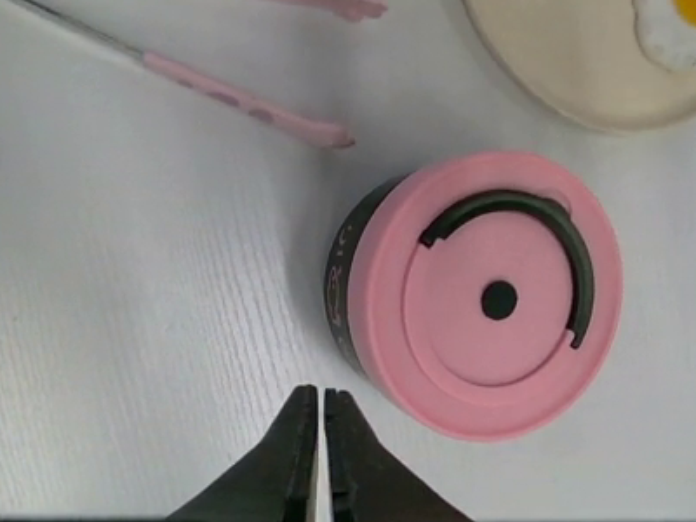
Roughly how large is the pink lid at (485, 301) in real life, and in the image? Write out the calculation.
Real size ≈ 11.8 cm
Edges: (485, 153), (485, 439)
Size in the image = 439 − 153 = 286 px
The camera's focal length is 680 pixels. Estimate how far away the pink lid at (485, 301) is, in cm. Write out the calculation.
Distance = focal length × real size ÷ size in the image = 680 × 11.8 ÷ 286 = 28.1 cm
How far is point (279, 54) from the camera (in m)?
0.314
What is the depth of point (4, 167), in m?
0.285
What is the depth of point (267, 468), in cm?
9.6
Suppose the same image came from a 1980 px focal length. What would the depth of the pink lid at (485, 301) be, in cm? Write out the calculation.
Distance = focal length × real size ÷ size in the image = 1980 × 11.8 ÷ 286 = 81.7 cm
